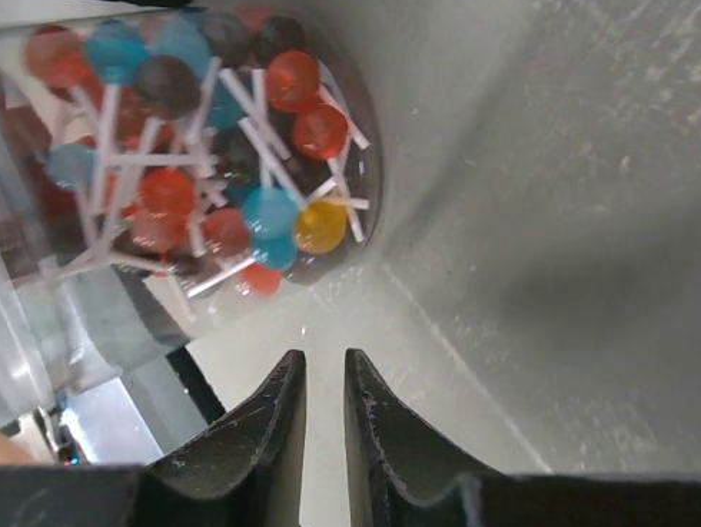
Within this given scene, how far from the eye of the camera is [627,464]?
0.12 m

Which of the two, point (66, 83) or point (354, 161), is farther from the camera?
point (354, 161)

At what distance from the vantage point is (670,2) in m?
0.09

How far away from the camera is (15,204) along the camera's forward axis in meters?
0.10

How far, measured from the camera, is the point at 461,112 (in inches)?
5.00

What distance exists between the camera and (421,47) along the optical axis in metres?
0.13

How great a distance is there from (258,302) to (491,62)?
0.269 feet

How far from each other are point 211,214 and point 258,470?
69mm

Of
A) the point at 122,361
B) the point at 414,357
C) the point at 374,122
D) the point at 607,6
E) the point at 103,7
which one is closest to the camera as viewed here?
the point at 607,6

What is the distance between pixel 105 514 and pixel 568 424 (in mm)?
124

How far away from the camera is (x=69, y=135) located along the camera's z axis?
10.8cm

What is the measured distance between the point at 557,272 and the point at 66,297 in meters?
0.10

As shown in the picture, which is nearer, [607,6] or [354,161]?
[607,6]

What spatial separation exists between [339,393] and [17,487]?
0.597ft

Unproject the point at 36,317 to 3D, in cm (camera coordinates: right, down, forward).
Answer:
(-6.1, 1.0, 10.7)

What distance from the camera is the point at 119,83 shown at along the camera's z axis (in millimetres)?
116

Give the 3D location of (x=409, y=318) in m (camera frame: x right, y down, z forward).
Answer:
(0.017, 0.016, 0.165)

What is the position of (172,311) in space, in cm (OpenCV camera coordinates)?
(-4.1, 1.1, 12.9)

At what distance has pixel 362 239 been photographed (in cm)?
16.4

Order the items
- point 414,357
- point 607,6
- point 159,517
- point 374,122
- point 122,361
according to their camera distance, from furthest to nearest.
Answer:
1. point 414,357
2. point 374,122
3. point 122,361
4. point 607,6
5. point 159,517

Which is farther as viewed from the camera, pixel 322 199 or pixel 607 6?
pixel 322 199

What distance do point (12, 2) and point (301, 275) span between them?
324 millimetres

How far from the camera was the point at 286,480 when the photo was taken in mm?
88
